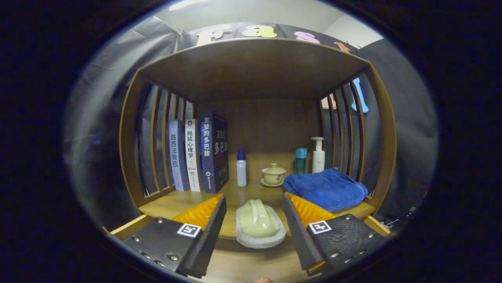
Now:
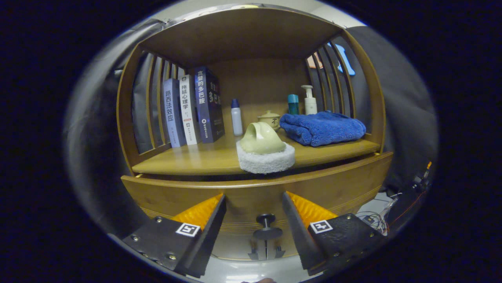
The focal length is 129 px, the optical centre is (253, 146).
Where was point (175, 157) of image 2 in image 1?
[179, 209]
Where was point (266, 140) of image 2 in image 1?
[259, 226]
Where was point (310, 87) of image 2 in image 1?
[320, 139]
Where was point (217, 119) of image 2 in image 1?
[222, 169]
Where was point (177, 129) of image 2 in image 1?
[182, 176]
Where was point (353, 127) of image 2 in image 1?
[354, 196]
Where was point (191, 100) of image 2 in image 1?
[196, 149]
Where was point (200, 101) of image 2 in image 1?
[206, 153]
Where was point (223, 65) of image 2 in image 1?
[233, 105]
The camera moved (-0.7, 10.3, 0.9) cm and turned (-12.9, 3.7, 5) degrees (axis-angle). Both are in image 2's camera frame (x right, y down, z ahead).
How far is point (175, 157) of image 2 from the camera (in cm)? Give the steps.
Match in image 1: (179, 209)
Lens distortion: too large to triangulate
Depth by eye ≈ 24.6 cm
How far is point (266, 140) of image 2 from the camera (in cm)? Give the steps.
Match in image 1: (259, 226)
Lens distortion: too large to triangulate
Depth by eye ≈ 16.4 cm
